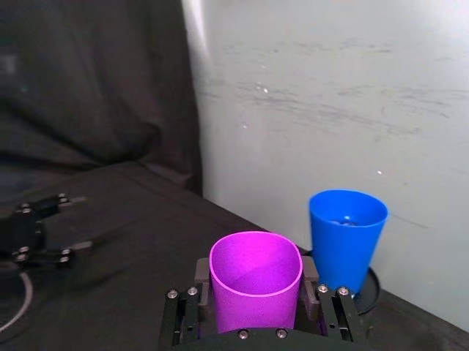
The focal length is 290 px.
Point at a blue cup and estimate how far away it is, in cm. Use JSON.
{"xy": [347, 217], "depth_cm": 27.3}
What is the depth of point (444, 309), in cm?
59.8
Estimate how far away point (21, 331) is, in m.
0.35
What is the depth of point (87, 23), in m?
0.61
